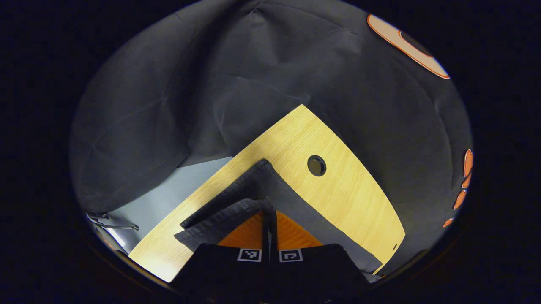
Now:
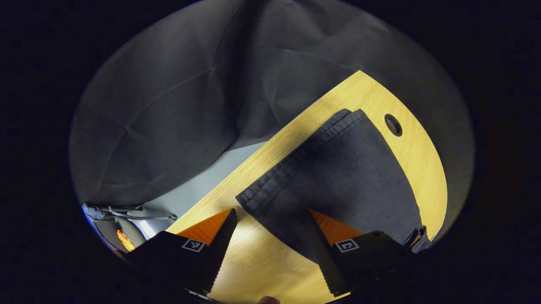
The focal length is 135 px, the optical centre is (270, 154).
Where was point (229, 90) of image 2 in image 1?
[178, 117]
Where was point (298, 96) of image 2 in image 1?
[242, 123]
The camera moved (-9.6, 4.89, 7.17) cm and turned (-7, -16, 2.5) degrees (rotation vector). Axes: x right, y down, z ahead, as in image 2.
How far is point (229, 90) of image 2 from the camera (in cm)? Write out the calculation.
In image 1: (178, 117)
Lens distortion: too large to triangulate
Estimated depth ≈ 42.0 cm
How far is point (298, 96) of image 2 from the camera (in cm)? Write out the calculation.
In image 1: (242, 123)
Lens distortion: too large to triangulate
Estimated depth ≈ 55.5 cm
